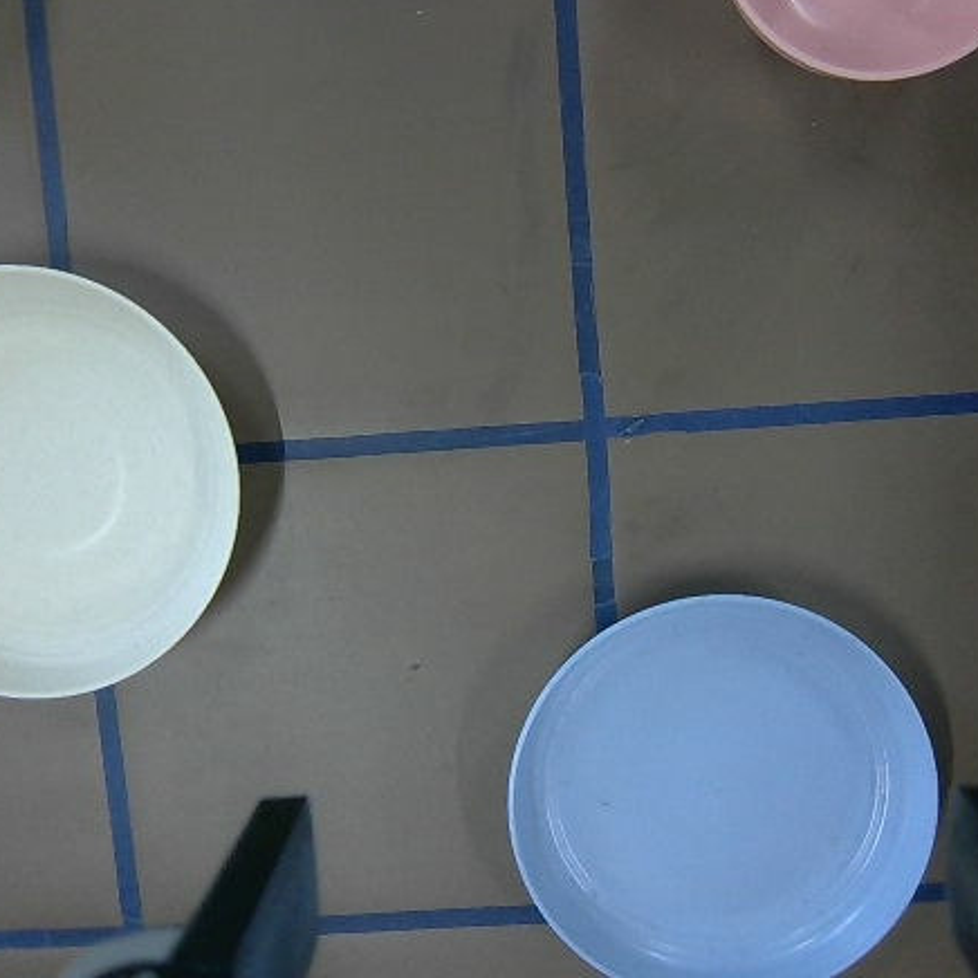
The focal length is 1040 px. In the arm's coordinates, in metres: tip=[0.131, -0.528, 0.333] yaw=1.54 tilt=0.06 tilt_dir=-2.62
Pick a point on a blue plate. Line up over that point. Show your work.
Blue plate: pixel (725, 781)
Going straight down, the gripper lands at: (598, 530)
Offset right in the picture ≈ 0.061 m
Offset up in the picture ≈ -0.125 m
Picture right, in the arm's axes = (cos(yaw), sin(yaw)) = (cos(1.54), sin(1.54)) = (0.031, 1.000)
Picture up, in the arm's axes = (-sin(yaw), cos(yaw)) = (-1.000, 0.031)
Move = offset right × picture right + offset up × picture up = 0.061 × (0.031, 1.000) + (-0.125) × (-1.000, 0.031) = (0.127, 0.057) m
Target = tip + move = (0.131, -0.528) + (0.127, 0.057) = (0.258, -0.471) m
Length of the move = √(0.127² + 0.057²) = 0.139 m
Lined up to begin with (within 0.02 m)? 0.139 ≥ 0.02, so no
